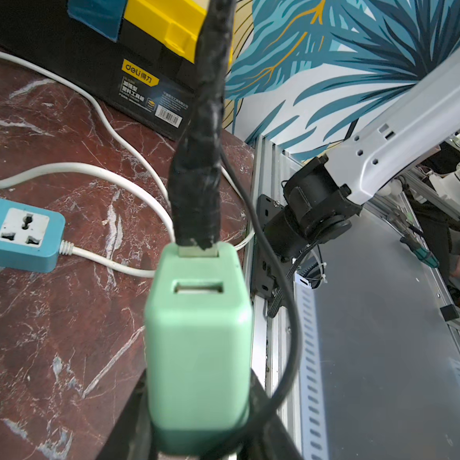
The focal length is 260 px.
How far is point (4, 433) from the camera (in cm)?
19.2
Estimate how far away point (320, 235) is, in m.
0.340
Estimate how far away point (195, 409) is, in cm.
6.3
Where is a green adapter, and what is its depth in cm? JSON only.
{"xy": [198, 308], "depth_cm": 5.8}
